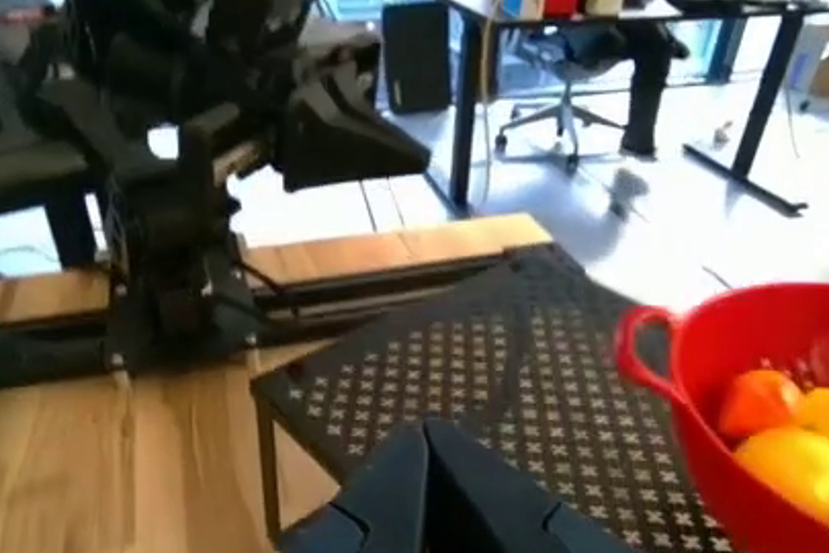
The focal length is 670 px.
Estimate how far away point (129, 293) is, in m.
0.593
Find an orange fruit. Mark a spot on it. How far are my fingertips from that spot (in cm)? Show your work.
Where the fingertips would meet: at (433, 442), depth ≈ 10.9 cm
Orange fruit: at (762, 394), depth ≈ 25.8 cm
Ahead = object depth - fingertip depth = 25.8 - 10.9 = 14.9 cm
Right of the fingertips ≈ 14.3 cm
Down from the fingertips ≈ 0.7 cm
Distance = √(ahead² + right² + down²) = √(14.9² + 14.3² + 0.7²) = 20.7 cm
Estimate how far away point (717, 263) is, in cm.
238.4
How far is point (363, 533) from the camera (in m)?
0.067
